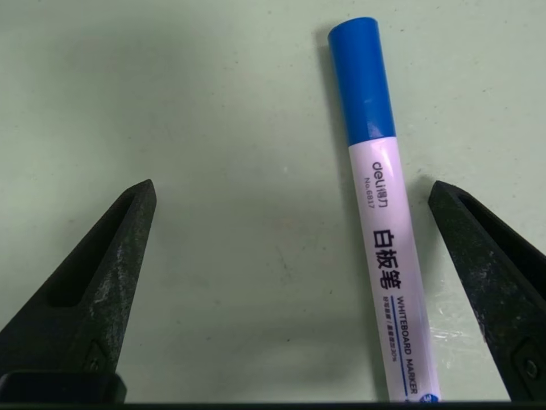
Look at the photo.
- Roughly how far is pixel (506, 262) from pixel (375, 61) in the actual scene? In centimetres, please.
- Going straight from pixel (506, 262) to pixel (375, 61) covers 6.2 centimetres.
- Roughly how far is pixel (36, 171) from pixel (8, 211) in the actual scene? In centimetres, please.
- Going straight from pixel (36, 171) to pixel (8, 211) covers 1.7 centimetres.
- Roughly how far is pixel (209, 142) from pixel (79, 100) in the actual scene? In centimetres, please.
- Going straight from pixel (209, 142) to pixel (79, 100) covers 4.6 centimetres.
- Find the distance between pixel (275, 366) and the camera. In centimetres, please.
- The range from the camera to pixel (275, 366) is 11.9 centimetres.
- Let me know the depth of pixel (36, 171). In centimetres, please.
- From where the picture was taken, pixel (36, 171) is about 12.0 centimetres away.
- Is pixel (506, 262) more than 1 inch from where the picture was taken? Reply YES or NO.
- YES
